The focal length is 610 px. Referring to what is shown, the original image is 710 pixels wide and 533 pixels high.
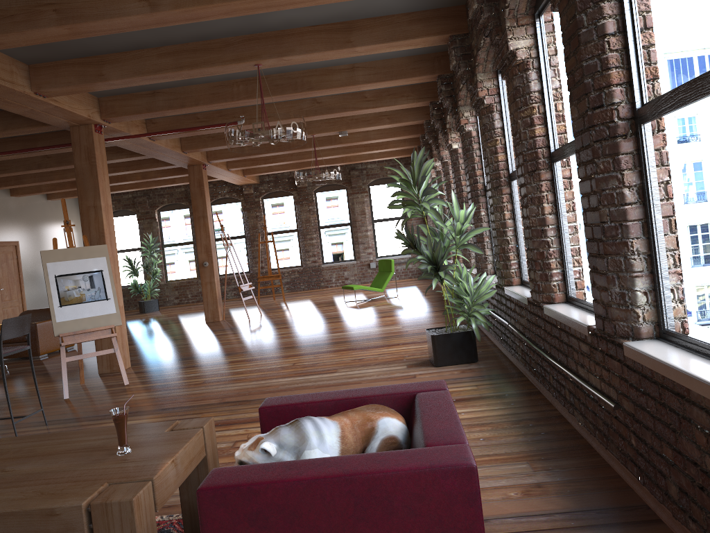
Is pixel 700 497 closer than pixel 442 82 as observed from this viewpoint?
Yes

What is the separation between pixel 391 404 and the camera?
2728 millimetres

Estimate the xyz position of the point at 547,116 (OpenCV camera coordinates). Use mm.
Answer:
(1322, -836, 4219)

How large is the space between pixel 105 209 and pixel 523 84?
18.0 ft

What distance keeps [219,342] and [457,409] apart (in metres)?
5.48

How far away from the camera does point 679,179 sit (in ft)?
8.08

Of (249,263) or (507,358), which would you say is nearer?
(507,358)

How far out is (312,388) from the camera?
5534mm

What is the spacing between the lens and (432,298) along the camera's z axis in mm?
11595

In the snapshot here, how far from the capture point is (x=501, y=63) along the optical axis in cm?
463

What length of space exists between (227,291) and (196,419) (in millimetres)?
14285

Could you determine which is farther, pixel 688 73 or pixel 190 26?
pixel 190 26

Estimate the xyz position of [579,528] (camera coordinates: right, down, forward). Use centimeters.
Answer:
(93, 120, 255)

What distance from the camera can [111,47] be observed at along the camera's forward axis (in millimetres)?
5892

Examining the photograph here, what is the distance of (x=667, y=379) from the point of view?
238 centimetres

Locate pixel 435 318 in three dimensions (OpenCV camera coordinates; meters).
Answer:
(1.18, 1.18, 9.03)

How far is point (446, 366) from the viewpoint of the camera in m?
5.81

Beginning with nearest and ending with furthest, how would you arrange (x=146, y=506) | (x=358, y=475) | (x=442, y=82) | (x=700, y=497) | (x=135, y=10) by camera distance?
(x=358, y=475) < (x=146, y=506) < (x=700, y=497) < (x=135, y=10) < (x=442, y=82)

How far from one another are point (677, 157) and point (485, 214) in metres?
4.74

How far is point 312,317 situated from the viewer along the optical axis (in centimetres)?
1087

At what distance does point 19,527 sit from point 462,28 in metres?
5.29

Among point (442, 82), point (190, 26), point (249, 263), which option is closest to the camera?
point (190, 26)

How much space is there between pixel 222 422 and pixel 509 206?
3.16 meters
